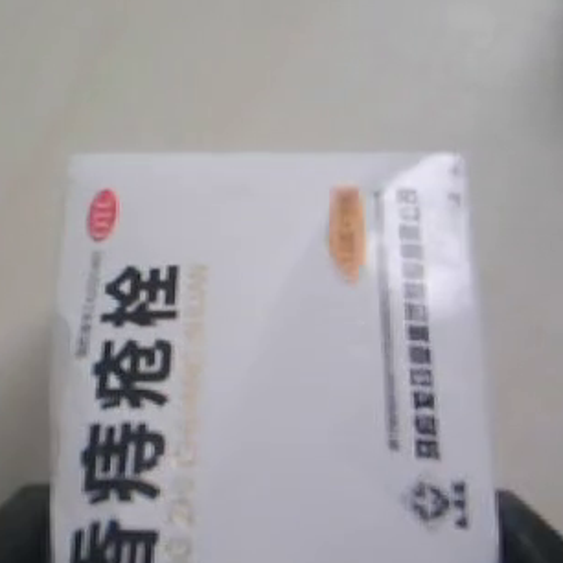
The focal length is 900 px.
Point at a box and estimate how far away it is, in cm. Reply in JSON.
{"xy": [271, 499], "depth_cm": 9.8}
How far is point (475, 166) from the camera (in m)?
0.167
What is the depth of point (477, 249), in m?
0.158
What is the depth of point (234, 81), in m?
0.180
